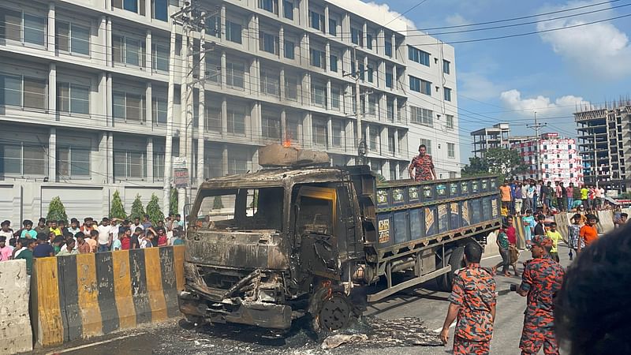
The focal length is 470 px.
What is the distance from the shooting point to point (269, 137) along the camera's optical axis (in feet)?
112

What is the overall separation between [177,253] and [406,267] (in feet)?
13.3

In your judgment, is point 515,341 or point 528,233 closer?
point 515,341

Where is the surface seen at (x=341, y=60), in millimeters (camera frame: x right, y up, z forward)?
(2324, 10303, 41219)

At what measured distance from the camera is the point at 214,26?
29.3 m

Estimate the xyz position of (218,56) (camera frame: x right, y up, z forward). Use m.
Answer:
(-6.10, 7.58, 29.33)

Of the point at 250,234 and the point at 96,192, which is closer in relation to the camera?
the point at 250,234

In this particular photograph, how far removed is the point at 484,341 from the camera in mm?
4215

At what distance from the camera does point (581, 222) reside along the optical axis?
11.5 m

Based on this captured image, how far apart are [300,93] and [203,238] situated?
3146 cm

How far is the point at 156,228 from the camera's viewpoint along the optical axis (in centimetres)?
1264

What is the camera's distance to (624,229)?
97 centimetres

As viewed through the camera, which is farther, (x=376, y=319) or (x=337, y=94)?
(x=337, y=94)

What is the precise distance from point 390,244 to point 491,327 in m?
3.47

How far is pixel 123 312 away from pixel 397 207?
4715mm

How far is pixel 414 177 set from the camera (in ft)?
36.9

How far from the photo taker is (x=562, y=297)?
1.00 metres

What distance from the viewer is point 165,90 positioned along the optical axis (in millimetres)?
28891

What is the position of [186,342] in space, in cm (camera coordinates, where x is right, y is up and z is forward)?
(-179, -230, 652)

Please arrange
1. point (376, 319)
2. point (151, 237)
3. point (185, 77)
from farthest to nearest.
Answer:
point (185, 77) > point (151, 237) > point (376, 319)

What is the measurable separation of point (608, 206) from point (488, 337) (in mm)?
26133

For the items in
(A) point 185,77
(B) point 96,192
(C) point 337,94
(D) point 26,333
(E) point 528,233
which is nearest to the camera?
(D) point 26,333

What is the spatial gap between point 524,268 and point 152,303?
223 inches
